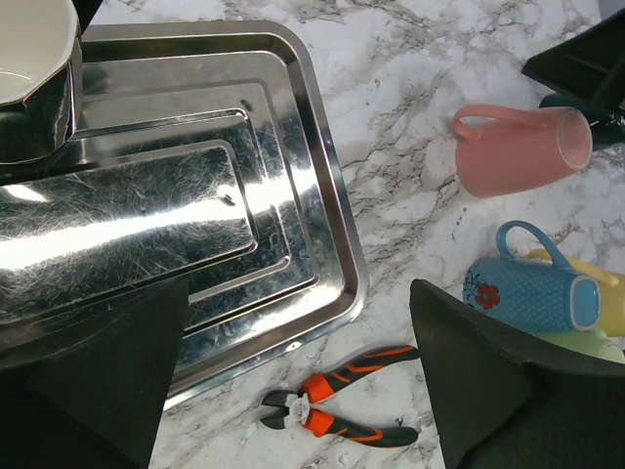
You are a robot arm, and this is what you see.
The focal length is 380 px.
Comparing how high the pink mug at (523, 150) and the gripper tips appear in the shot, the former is higher.
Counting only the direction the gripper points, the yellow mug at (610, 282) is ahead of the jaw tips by 13.5 cm.
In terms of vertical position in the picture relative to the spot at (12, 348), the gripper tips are further up.
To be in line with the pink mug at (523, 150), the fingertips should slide 20.3 cm right.
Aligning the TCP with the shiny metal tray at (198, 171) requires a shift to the left.
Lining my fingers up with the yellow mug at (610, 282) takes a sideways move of 31.2 cm right.
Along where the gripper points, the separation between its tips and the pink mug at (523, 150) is 21.2 cm.
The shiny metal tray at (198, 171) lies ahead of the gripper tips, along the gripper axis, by 14.2 cm.
